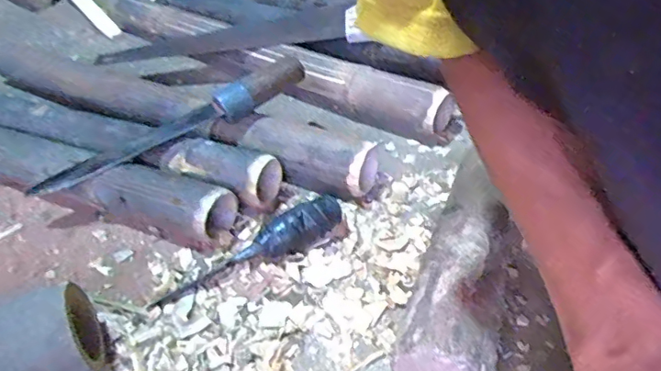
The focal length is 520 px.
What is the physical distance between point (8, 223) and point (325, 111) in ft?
1.290

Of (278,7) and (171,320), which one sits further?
(278,7)

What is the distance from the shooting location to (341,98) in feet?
2.100

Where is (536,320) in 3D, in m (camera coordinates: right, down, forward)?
(0.176, 0.115, 0.445)

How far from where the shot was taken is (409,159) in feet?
1.983

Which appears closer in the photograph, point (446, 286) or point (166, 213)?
point (446, 286)

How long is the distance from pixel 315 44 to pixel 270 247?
34.1cm

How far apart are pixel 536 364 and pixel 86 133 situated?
0.527m

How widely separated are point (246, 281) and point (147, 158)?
0.177 m

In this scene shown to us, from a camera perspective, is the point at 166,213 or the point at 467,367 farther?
the point at 166,213

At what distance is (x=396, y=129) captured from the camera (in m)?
0.624

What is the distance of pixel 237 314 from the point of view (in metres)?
0.460

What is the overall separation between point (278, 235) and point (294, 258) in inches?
1.04

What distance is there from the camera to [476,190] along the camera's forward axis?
0.473 metres

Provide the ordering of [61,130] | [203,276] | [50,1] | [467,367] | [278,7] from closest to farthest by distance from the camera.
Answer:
1. [467,367]
2. [203,276]
3. [61,130]
4. [278,7]
5. [50,1]

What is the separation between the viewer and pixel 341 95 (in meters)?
0.641

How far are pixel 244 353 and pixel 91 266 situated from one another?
19.1 centimetres

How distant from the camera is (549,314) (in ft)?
1.463

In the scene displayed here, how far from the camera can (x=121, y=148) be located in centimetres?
56.3

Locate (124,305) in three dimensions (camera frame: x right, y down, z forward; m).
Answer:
(-0.188, 0.109, 0.475)

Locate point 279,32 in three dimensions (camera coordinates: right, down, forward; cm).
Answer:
(-7.5, -22.5, 76.4)

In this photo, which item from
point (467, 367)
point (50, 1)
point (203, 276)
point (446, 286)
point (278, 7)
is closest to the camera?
point (467, 367)

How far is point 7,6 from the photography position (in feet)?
3.744
